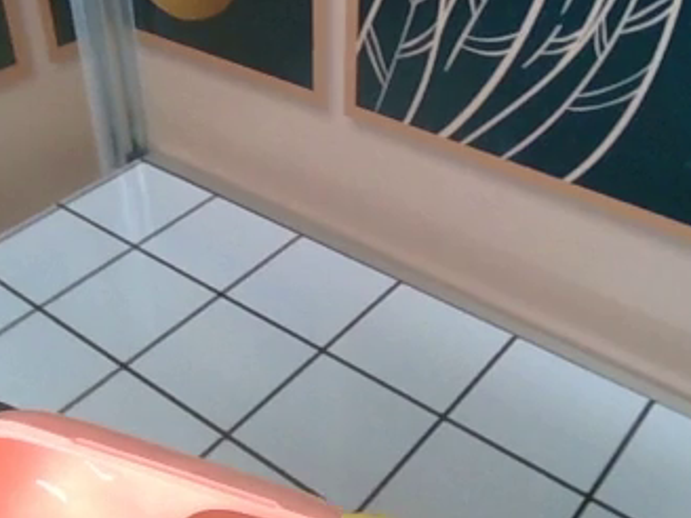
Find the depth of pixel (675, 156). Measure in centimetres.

Around 51.5 cm

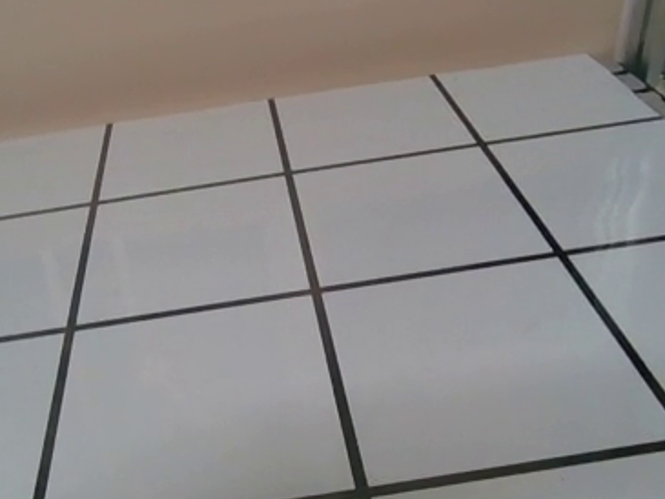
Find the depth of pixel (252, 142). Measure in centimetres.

Around 40.5 cm

